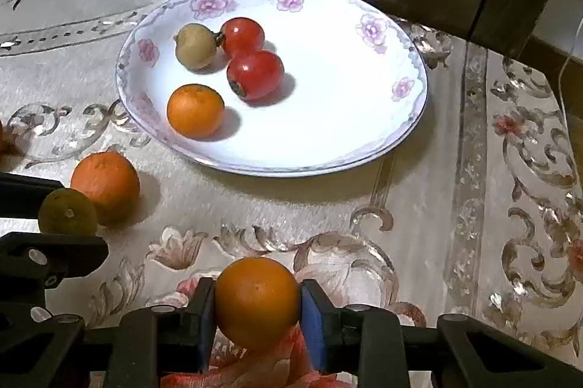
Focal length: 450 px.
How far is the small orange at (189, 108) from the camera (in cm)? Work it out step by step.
Actual size ≈ 3.0 cm
Edge pixels: (168, 102), (221, 119)
Size in pixels = √((221 - 168)² + (119 - 102)²) = 56 px
Depth = focal length · actual size / size in pixels = 450 · 3.0 / 56 = 24.1 cm
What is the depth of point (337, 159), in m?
0.220
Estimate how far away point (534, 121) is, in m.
0.275
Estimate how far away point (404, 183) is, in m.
0.239
